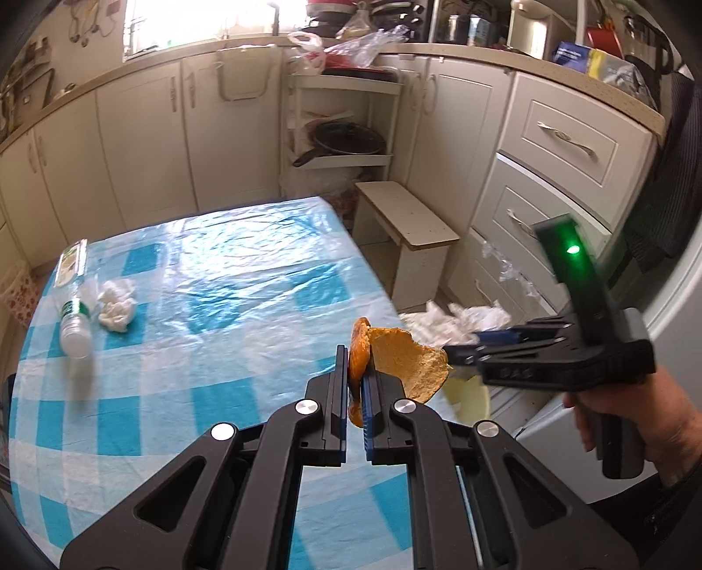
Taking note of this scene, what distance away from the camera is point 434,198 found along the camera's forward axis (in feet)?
2.56

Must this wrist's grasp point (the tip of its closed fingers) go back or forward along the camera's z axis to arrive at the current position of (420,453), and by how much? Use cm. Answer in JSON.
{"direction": "back", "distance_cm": 7.1}

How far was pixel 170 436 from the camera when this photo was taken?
0.494 ft

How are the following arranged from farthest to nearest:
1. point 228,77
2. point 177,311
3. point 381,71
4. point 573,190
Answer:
point 381,71
point 228,77
point 573,190
point 177,311

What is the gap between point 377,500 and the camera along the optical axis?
138 mm

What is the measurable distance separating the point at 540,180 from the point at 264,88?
0.84m

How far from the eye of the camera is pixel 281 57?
0.67 m

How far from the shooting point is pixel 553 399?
1.810ft

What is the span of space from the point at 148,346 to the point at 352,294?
0.21m

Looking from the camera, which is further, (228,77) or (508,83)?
(228,77)

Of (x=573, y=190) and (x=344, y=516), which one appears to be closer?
(x=344, y=516)

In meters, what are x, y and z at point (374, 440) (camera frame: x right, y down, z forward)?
(0.007, 0.045, 0.069)

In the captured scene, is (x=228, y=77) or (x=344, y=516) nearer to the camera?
(x=344, y=516)

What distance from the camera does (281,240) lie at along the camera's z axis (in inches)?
13.04

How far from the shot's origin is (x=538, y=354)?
0.425 ft

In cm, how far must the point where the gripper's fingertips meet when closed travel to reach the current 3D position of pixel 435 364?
5.0

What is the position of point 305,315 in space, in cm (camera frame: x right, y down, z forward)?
(-4.2, 2.8, 25.3)

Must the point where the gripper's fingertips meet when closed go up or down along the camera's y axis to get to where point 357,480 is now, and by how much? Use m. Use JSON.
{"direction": "down", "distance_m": 0.098}

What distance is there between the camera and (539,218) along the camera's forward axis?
1.499 ft

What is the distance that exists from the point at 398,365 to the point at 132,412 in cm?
21.9

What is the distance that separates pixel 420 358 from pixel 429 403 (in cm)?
7.9

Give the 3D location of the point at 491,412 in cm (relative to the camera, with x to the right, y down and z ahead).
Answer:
(39.0, 35.0, 60.8)

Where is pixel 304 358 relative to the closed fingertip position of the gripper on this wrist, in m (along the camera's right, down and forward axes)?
(-0.037, 0.027, 0.089)

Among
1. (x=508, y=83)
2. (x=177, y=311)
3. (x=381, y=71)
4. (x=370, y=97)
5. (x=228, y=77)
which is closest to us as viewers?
(x=177, y=311)

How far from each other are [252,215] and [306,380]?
261 millimetres

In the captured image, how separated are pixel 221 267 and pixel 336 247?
14.0 cm

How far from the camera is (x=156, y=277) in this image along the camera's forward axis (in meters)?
0.26
